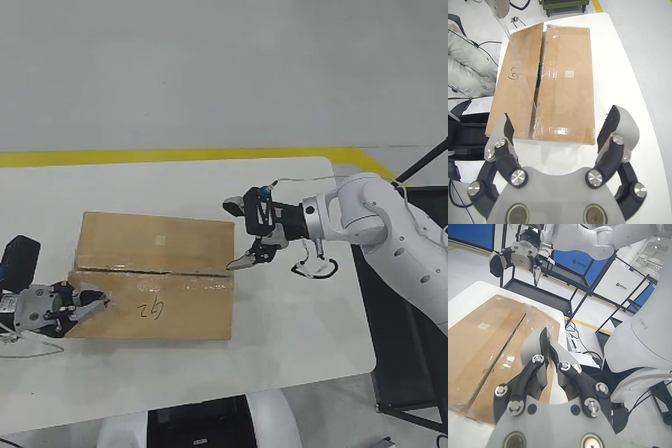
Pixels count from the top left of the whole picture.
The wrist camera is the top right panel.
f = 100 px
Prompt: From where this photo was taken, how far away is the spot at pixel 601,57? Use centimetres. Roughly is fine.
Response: 41 centimetres

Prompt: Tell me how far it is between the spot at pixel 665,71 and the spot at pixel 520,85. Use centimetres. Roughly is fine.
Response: 151 centimetres

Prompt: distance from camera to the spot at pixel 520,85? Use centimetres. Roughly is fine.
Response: 24 centimetres

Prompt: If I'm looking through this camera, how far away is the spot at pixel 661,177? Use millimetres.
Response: 284 millimetres

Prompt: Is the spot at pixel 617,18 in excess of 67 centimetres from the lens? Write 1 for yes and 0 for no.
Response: 1

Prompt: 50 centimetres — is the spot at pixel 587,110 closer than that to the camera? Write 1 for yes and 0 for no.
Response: 1

